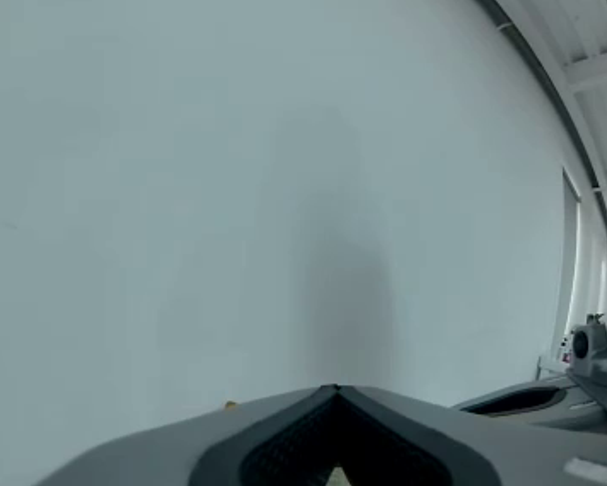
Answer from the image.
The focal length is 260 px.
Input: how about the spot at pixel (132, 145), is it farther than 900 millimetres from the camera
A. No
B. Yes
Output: A. No
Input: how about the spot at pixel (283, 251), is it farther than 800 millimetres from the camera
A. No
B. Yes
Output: A. No
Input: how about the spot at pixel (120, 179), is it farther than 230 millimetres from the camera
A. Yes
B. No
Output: A. Yes
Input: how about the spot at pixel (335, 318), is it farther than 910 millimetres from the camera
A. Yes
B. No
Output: B. No
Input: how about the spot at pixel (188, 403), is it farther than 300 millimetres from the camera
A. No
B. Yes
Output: B. Yes
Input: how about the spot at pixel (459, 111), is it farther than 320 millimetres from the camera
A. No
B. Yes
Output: B. Yes
